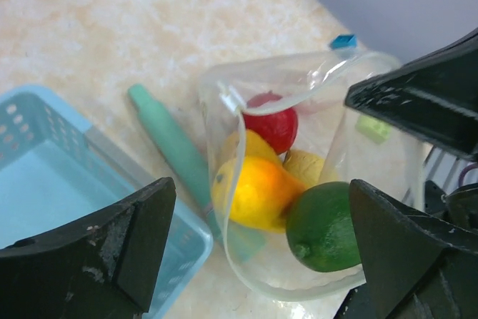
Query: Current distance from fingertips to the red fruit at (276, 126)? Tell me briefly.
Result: Measured at the fingertips, my distance to the red fruit at (276, 126) is 7.9 inches.
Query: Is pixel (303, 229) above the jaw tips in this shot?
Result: No.
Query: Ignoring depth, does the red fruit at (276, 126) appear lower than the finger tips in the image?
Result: No.
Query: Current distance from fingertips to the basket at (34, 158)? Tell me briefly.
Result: Measured at the fingertips, my distance to the basket at (34, 158) is 10.8 inches.
